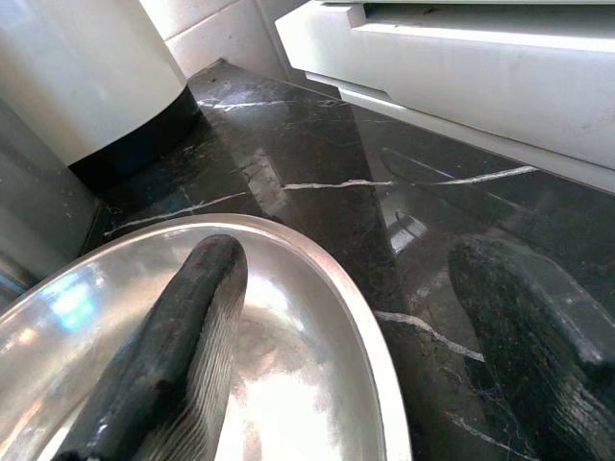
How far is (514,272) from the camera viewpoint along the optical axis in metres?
0.07

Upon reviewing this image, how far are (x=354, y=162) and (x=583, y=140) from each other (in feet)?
0.37

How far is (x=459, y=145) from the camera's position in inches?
7.74

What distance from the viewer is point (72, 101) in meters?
0.28

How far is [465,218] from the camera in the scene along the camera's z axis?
0.532ft

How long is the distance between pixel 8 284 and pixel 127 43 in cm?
19.0

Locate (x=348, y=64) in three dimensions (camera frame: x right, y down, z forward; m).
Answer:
(0.034, -0.130, 0.313)

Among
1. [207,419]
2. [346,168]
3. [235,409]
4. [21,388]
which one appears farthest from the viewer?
[346,168]

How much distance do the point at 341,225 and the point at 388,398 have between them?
10.4cm

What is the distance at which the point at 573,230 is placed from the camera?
0.14 meters

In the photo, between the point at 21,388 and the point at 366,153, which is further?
the point at 366,153

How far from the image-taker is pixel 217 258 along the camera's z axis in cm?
8.5

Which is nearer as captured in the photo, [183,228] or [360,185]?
[183,228]

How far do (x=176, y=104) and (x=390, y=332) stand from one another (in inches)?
11.06

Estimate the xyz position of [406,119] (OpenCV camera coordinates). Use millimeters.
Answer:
(73, -77, 282)

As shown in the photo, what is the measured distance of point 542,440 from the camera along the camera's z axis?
0.219ft

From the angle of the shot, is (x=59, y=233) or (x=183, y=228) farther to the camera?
(x=59, y=233)

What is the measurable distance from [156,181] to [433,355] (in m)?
0.25

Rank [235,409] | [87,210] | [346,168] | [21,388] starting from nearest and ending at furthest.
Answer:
[235,409]
[21,388]
[346,168]
[87,210]

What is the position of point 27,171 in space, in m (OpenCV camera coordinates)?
(-0.165, -0.031, 0.224)

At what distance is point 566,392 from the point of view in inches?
2.38

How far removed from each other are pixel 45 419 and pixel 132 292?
0.06 m

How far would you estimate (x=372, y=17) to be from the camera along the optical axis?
290 millimetres
